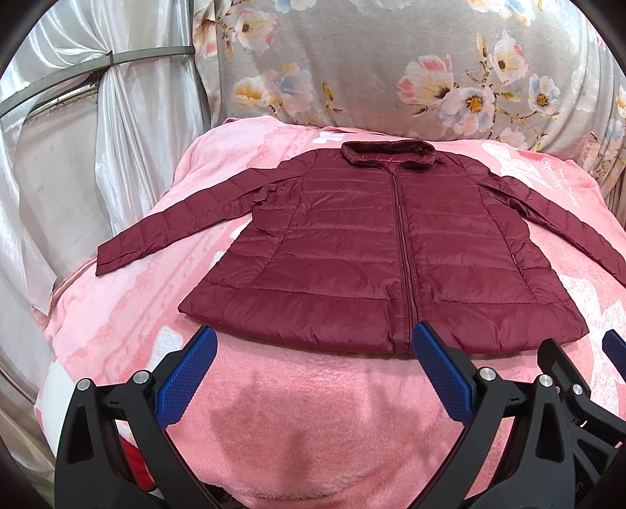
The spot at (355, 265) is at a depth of 28.1 cm.
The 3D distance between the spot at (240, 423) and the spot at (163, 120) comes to 74.1 cm.
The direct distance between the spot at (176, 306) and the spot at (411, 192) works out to 44.0 cm.
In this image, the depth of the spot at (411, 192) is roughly 42.1 cm.
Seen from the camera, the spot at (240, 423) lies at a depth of 17.6 cm.
